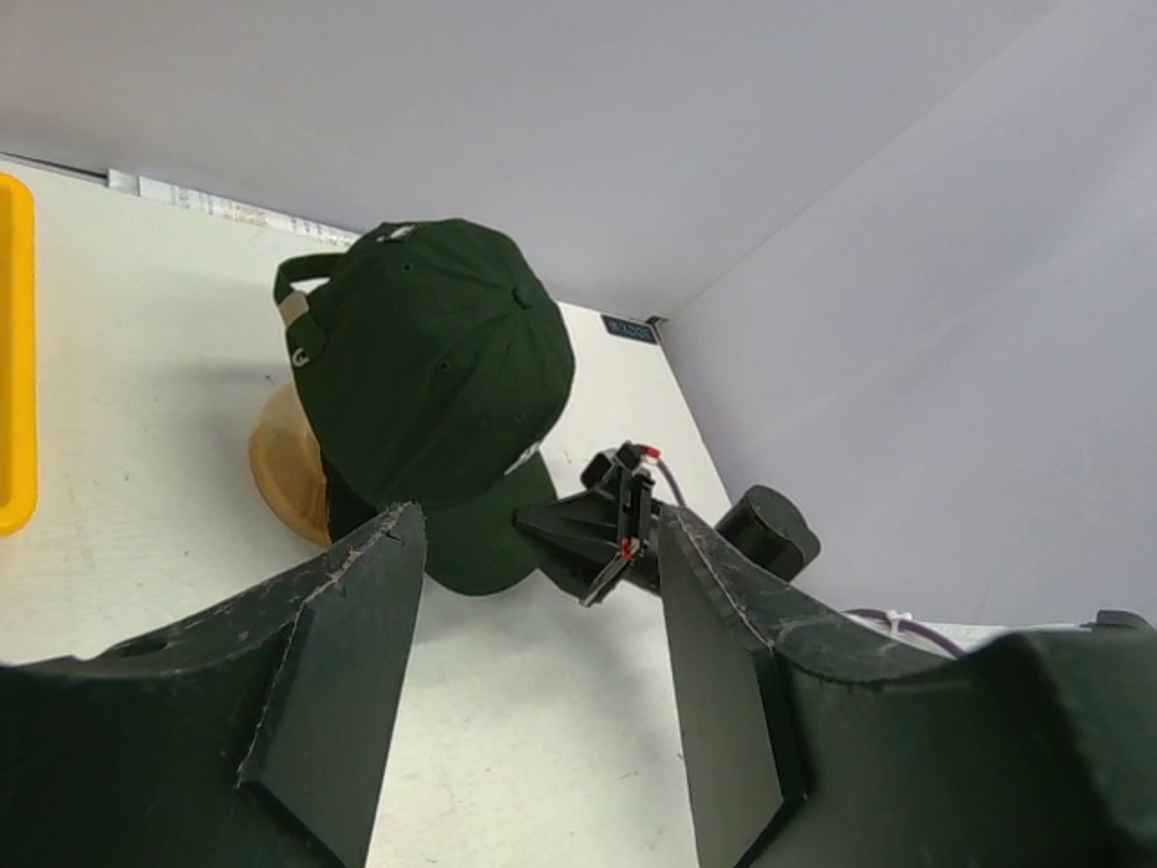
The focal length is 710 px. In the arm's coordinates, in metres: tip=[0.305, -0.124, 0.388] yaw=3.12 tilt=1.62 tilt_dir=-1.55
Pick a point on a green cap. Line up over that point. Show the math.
Green cap: pixel (431, 357)
Where the gripper would land: (98, 857)
Offset right in the image ≈ 0.031 m
Offset up in the image ≈ 0.215 m
Image right, in the arm's axes = (cos(yaw), sin(yaw)) = (cos(3.12), sin(3.12)) = (-1.000, 0.022)
Image up, in the arm's axes = (-sin(yaw), cos(yaw)) = (-0.022, -1.000)
Move = offset right · image right + offset up · image up = 0.031 · (-1.000, 0.022) + 0.215 · (-0.022, -1.000) = (-0.036, -0.214) m
New position = tip + move = (0.305, -0.124) + (-0.036, -0.214) = (0.269, -0.338) m
Length of the move = √((-0.036)² + (-0.214)²) = 0.217 m
Lined up to begin with (within 0.02 m)? 0.217 ≥ 0.02, so no
